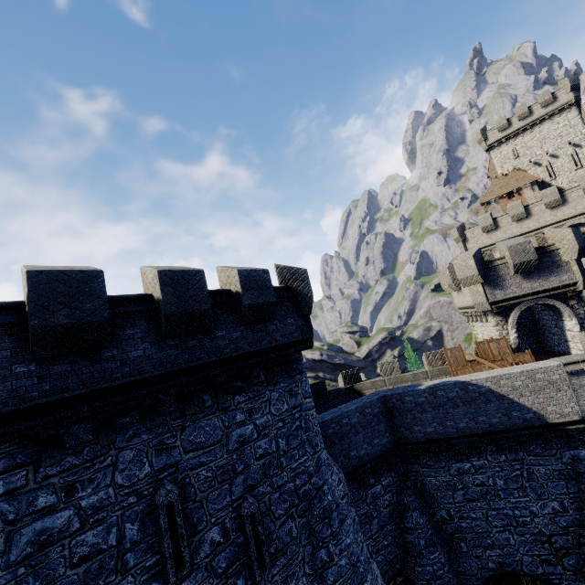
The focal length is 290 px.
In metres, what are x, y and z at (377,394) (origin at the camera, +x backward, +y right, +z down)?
(-15.95, 4.61, 5.56)

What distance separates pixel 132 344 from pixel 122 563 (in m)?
4.73

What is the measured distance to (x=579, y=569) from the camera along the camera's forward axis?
43.3 ft

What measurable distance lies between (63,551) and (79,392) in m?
3.07

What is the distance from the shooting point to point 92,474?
648 centimetres

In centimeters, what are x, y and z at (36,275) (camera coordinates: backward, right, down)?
(-597, -524, -35)

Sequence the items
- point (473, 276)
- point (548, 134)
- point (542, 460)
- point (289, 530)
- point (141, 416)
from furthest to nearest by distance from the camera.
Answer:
1. point (548, 134)
2. point (473, 276)
3. point (542, 460)
4. point (289, 530)
5. point (141, 416)

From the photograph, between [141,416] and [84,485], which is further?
[141,416]

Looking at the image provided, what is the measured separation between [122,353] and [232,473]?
4.74m

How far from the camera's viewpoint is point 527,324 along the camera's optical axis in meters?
21.5

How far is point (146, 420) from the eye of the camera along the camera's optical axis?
7.33 m

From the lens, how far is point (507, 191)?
136 feet

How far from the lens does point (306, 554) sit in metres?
9.42

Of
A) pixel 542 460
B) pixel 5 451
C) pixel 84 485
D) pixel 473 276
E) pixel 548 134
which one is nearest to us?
pixel 5 451

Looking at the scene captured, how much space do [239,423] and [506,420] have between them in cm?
1315

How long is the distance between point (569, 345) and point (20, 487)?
2564 centimetres

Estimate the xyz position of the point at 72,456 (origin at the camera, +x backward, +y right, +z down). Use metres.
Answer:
(-6.34, -4.76, 3.56)

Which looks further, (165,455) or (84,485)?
(165,455)

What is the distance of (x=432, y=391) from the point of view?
15094 mm

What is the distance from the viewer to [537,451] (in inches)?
553

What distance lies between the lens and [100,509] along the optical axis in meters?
6.40

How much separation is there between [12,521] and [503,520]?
748 inches

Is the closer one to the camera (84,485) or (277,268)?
(84,485)
